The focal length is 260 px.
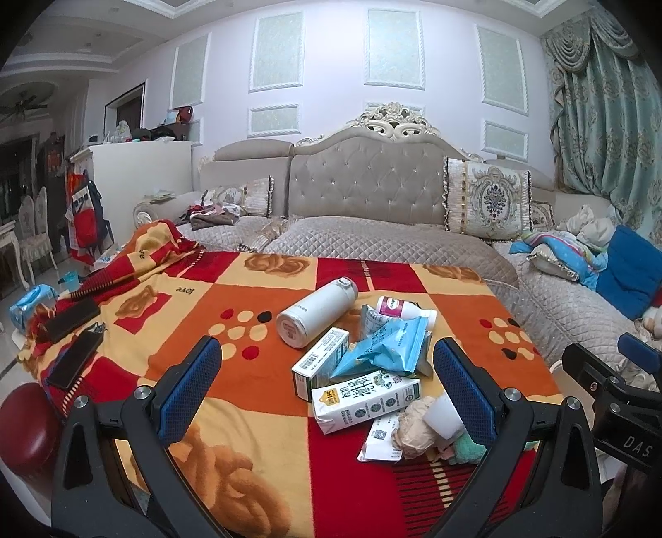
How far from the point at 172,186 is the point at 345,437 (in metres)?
2.275

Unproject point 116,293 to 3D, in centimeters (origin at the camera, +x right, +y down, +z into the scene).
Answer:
(-54.8, 5.9, 49.2)

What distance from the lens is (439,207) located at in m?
1.605

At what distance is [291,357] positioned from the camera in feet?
1.228

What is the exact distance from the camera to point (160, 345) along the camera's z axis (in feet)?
1.199

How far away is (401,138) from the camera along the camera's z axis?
1.655 m

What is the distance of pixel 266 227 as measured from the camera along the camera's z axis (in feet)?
5.237

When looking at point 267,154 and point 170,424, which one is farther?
point 267,154

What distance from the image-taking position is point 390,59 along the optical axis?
148.8cm

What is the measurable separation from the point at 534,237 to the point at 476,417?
1.519 m

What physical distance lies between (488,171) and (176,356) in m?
1.851

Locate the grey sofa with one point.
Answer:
[368, 186]

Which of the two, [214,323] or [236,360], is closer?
[236,360]

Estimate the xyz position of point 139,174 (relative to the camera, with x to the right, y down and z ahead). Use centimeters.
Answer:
(-139.0, -71.2, 140.3)

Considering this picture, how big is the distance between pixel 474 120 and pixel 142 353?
93.41 inches

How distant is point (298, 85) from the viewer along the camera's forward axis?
1.698 m

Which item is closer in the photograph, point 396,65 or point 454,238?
point 454,238

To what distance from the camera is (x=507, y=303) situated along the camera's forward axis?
114.8cm
